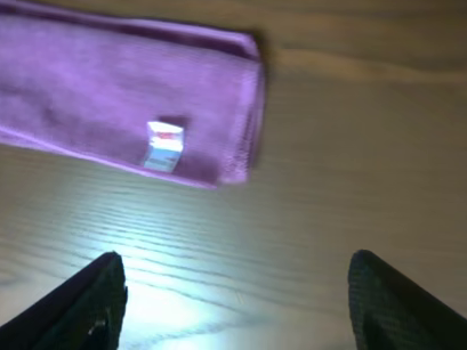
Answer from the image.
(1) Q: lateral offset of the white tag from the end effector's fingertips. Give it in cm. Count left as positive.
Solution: 5.1
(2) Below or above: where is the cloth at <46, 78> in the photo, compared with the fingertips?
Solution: above
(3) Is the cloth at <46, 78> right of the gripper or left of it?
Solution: left
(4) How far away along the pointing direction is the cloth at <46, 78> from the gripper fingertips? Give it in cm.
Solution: 20.9
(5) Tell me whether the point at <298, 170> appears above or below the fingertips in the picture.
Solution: above
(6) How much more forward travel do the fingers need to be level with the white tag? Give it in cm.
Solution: 18.4
